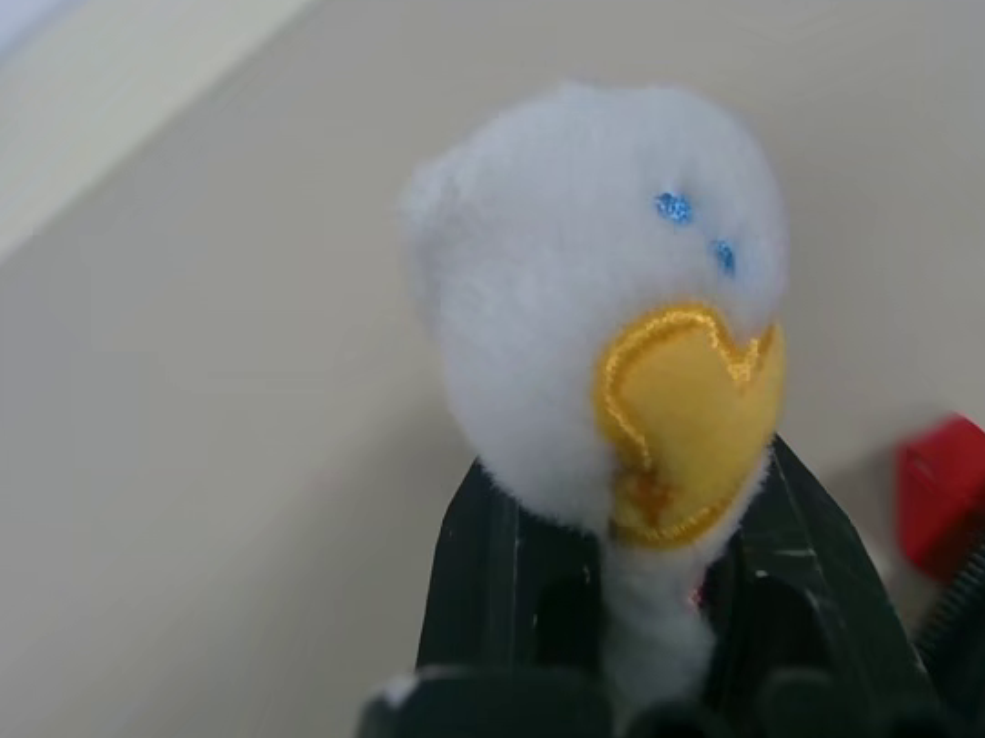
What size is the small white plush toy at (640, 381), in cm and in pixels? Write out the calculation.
Physical span ≈ 4.9 cm
Opposite edges: (550, 93), (702, 578)
Apparent span = √((702 − 550)² + (578 − 93)²) = 508 px
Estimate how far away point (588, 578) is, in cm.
6.1
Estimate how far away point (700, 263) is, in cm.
6.5
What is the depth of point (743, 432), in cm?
6.4
